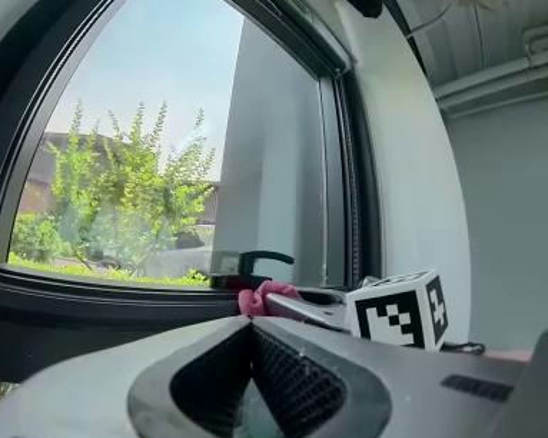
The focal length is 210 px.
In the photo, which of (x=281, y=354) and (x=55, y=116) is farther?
(x=55, y=116)

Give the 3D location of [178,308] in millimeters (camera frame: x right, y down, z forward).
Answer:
(-97, 94, 201)

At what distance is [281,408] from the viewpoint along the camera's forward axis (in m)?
0.081

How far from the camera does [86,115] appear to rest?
8.46 inches

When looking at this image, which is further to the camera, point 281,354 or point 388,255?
point 388,255

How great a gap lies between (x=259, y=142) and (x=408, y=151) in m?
0.425

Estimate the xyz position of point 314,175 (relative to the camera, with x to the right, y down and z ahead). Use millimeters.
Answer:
(129, -138, 679)

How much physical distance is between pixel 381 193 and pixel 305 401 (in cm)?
63.2

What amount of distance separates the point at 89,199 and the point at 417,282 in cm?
36.5

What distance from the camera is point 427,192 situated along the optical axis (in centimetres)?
51.7

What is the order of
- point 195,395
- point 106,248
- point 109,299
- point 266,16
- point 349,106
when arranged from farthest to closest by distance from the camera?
1. point 349,106
2. point 266,16
3. point 106,248
4. point 109,299
5. point 195,395

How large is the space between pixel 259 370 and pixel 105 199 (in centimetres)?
28.3

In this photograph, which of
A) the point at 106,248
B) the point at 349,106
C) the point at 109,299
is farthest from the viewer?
the point at 349,106

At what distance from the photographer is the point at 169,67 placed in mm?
320

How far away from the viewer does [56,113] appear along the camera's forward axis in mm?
179

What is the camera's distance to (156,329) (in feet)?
0.619

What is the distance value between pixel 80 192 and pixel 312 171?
1.995ft

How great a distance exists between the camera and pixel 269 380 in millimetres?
89

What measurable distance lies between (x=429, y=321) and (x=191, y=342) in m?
0.167

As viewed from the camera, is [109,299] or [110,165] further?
[110,165]

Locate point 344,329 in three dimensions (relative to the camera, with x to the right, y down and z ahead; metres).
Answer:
(0.066, 0.102, 0.187)

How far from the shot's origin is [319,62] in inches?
25.31

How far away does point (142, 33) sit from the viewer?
0.897 ft
